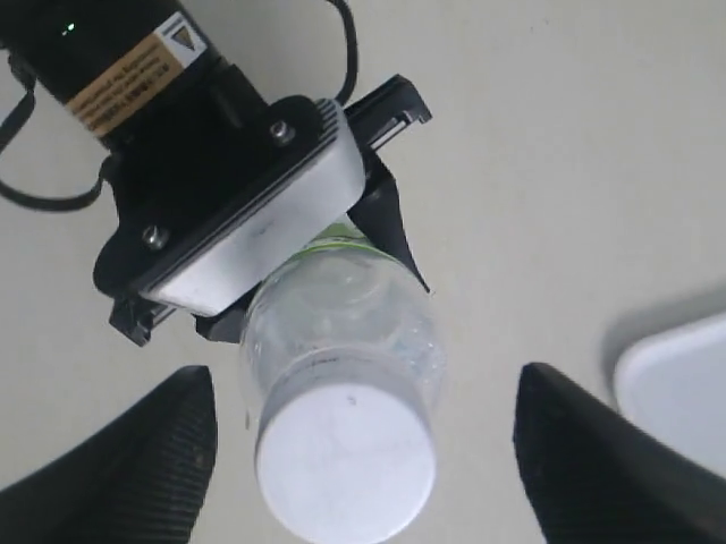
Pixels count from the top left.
Prompt: Give a pixel on the bottle cap, and its distance along the optical axis in metres.
Response: 346,459, 0.12 m

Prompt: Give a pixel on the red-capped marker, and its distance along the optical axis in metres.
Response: I don't see any red-capped marker in this image.

Prompt: Find the tray. Give the pixel, then the depth in metres.
Response: 681,375, 0.37 m

